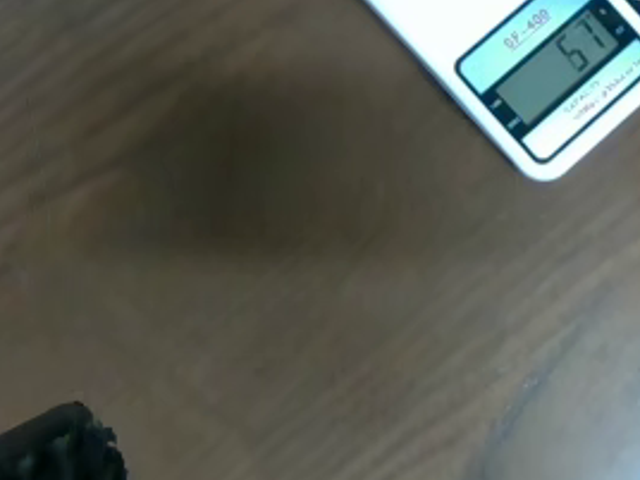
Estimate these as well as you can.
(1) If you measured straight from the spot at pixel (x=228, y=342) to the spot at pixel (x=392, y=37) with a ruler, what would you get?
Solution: Roughly 0.147 m in a straight line.
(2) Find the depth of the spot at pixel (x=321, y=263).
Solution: 0.332 m, roughly.
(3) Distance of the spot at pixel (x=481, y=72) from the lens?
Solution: The spot at pixel (x=481, y=72) sits about 0.305 m away.
